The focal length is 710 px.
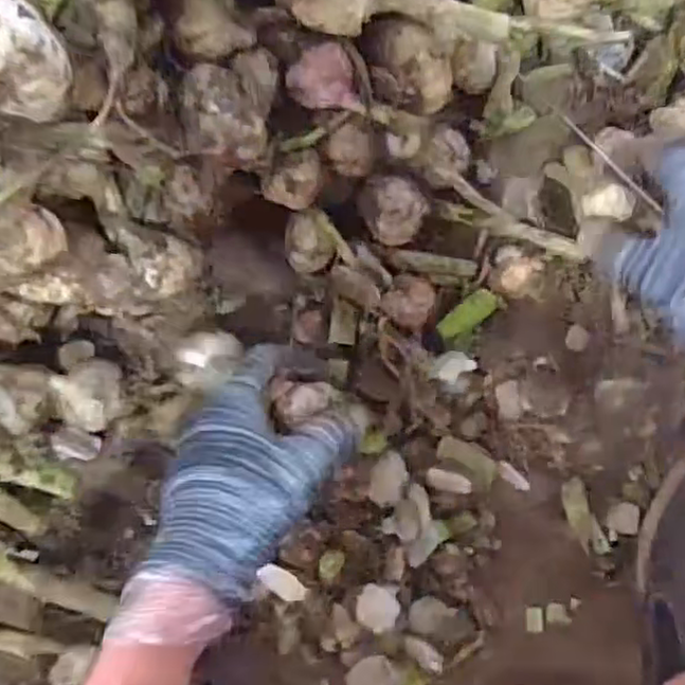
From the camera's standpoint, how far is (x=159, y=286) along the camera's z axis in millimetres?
408

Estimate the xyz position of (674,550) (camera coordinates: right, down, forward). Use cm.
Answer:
(21.4, 13.3, 42.3)

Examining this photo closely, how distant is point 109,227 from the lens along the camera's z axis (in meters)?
0.423

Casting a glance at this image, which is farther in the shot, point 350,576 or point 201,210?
point 350,576

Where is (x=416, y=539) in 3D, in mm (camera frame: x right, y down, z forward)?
(50, 126, 447)

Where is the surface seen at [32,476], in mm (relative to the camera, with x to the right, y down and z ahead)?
(-168, 76, 433)

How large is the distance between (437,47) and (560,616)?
0.372 m

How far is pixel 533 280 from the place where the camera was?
17.72 inches

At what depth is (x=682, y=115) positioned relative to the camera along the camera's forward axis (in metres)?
0.411

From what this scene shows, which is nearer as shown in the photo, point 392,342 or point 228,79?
point 228,79

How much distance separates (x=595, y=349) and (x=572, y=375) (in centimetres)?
2.3

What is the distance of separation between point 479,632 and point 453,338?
0.668ft

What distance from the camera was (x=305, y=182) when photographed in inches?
15.85

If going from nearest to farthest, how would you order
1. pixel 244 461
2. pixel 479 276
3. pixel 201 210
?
pixel 244 461 → pixel 201 210 → pixel 479 276

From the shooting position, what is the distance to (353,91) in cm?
38.4

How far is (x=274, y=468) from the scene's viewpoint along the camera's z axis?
34.5 centimetres

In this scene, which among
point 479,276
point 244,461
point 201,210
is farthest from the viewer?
point 479,276

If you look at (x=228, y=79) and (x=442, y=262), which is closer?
(x=228, y=79)

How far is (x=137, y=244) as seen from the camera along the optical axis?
40.9 cm

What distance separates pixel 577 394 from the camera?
0.451m

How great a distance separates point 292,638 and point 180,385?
0.614ft

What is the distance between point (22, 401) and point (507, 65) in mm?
344

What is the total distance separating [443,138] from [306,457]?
0.682 feet
